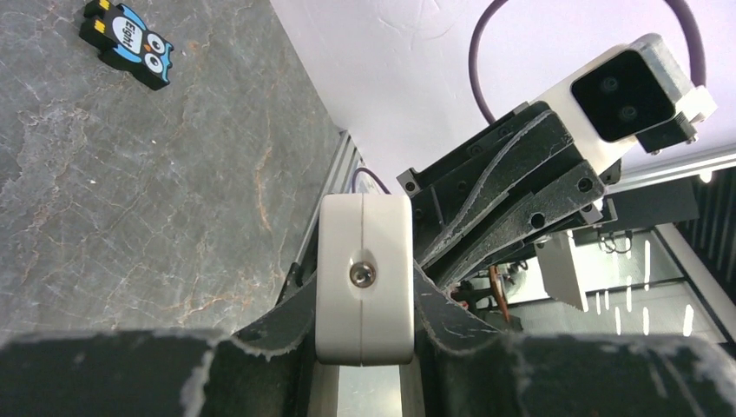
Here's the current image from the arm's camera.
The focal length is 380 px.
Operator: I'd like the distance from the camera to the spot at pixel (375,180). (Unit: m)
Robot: 0.862 m
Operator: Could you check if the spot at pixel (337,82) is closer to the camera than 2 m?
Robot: yes
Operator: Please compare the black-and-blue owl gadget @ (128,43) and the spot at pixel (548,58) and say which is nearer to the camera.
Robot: the black-and-blue owl gadget @ (128,43)
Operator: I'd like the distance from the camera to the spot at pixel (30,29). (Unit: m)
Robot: 0.263 m
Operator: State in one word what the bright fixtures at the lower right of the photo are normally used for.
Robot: Lighting
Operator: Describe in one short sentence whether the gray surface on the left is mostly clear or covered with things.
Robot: The gray surface is mostly clear.
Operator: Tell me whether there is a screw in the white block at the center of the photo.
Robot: Yes, there is a screw.
